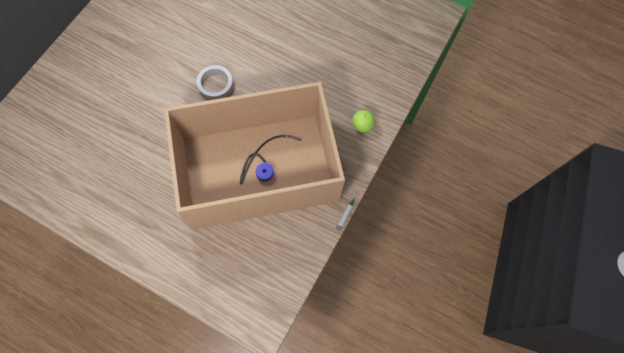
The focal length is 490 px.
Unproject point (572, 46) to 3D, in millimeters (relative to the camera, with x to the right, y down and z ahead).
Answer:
(1291, -643, 2427)

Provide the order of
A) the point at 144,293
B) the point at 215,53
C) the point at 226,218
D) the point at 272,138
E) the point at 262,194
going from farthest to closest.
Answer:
1. the point at 144,293
2. the point at 215,53
3. the point at 272,138
4. the point at 226,218
5. the point at 262,194

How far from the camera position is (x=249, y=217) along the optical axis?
1.237 meters

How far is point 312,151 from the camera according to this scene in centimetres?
131.6

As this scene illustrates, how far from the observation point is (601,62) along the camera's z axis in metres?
2.400

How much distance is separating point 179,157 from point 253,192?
0.206 m

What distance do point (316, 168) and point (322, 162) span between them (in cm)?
2.5

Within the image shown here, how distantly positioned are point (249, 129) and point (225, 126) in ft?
0.230

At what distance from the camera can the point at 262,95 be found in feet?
3.893

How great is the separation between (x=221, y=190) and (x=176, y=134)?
18.4 cm

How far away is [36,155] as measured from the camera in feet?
4.240

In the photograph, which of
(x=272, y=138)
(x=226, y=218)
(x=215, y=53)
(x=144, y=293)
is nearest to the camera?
(x=226, y=218)

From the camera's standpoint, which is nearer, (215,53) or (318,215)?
(318,215)

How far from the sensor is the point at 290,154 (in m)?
1.311

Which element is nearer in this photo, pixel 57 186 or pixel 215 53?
pixel 57 186

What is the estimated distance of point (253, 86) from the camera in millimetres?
1380

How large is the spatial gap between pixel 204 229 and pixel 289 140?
32.7 centimetres

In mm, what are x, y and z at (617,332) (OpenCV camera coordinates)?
(828, 425, 1332)

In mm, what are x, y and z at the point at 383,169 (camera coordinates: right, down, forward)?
(316, -31, 2179)

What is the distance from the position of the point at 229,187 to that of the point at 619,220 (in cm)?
113.3

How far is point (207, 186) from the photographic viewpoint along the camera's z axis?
127.4 cm

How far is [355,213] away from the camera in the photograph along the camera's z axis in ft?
6.914

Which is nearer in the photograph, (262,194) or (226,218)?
(262,194)
